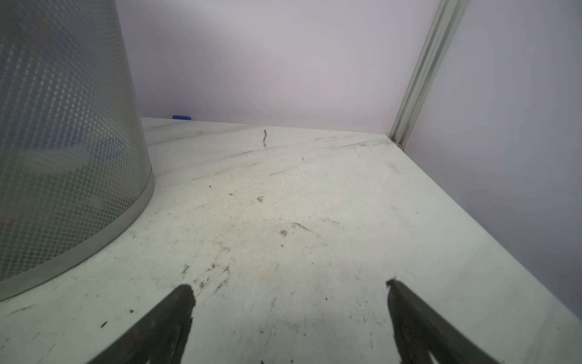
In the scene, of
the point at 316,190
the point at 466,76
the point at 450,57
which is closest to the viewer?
the point at 316,190

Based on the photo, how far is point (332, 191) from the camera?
28.4cm

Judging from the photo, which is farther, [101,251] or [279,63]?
[279,63]

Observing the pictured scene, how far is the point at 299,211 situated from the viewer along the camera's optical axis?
0.247m

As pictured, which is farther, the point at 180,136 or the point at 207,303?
the point at 180,136

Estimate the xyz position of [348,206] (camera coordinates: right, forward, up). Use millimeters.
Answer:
(78, 263, -36)

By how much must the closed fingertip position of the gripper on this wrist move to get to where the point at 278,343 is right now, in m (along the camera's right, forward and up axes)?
(-0.006, 0.048, -0.059)

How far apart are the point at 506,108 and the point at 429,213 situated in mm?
194

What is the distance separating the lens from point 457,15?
0.366 m

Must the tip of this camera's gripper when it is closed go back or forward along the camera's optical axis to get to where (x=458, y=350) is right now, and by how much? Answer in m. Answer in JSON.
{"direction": "back", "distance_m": 0.038}

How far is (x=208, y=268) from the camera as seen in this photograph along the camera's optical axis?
0.585 ft

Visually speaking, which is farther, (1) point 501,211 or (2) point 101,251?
(1) point 501,211

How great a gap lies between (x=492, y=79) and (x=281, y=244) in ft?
1.319

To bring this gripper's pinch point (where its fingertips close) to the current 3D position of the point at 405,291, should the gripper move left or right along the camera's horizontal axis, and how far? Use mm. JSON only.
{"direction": "right", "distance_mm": 48}

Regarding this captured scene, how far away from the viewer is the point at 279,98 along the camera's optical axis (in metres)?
0.446

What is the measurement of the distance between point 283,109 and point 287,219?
29.4cm

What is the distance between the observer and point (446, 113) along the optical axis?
0.395m

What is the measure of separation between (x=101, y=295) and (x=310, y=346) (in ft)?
0.521

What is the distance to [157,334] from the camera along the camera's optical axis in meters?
0.072

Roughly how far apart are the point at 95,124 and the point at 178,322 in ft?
0.507

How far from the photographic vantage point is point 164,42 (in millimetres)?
372

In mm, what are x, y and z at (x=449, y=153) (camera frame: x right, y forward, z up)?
(309, 388, 41)

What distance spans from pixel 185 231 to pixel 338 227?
0.537ft

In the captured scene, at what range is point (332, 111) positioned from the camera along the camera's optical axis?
0.474 meters

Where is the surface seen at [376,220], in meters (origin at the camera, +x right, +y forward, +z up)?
(0.108, 0.249, -0.050)

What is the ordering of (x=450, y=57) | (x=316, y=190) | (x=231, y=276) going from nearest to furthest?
(x=231, y=276) < (x=316, y=190) < (x=450, y=57)

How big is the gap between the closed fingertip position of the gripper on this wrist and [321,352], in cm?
8.3
